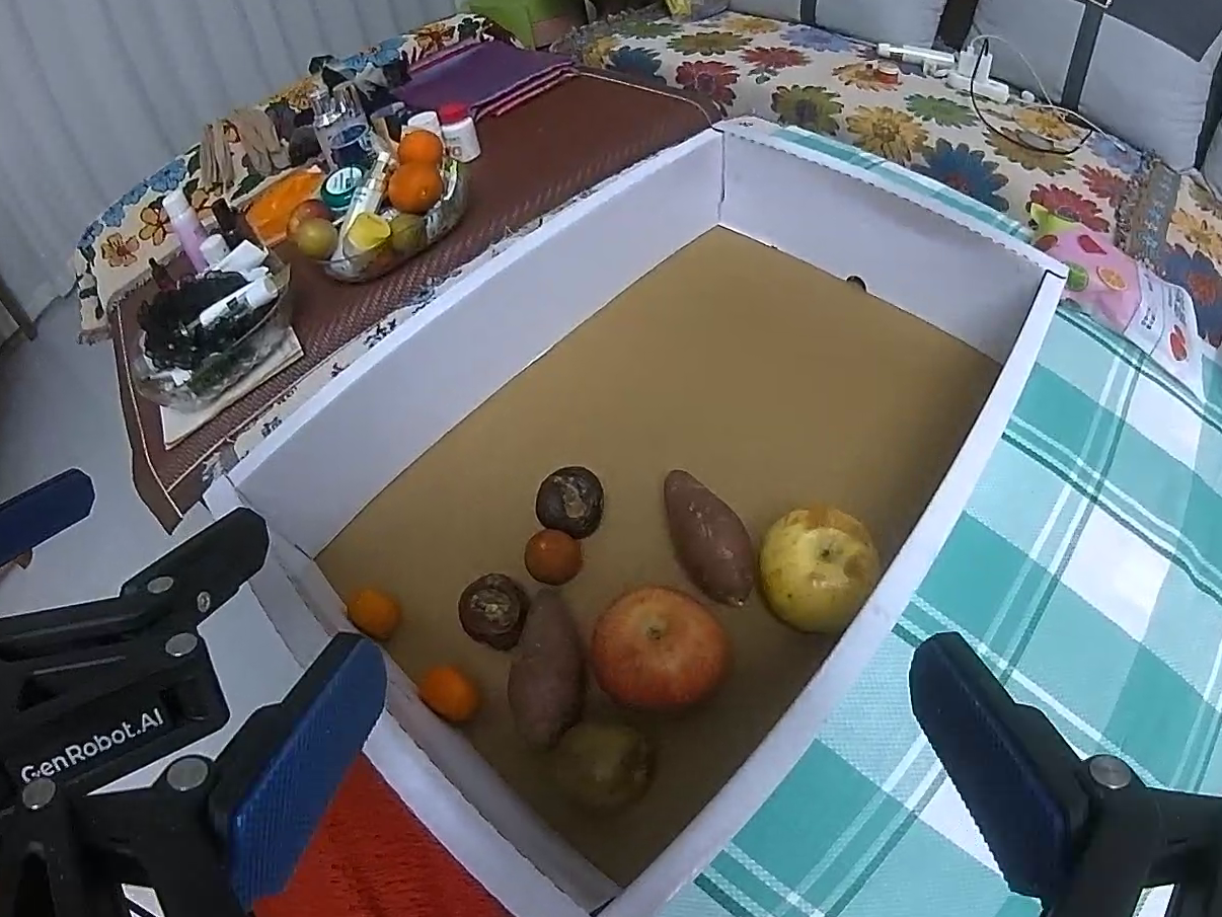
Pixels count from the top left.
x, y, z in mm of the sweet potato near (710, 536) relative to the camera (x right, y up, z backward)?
(36, -42, -332)
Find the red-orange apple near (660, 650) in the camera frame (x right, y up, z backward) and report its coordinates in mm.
(8, -89, -280)
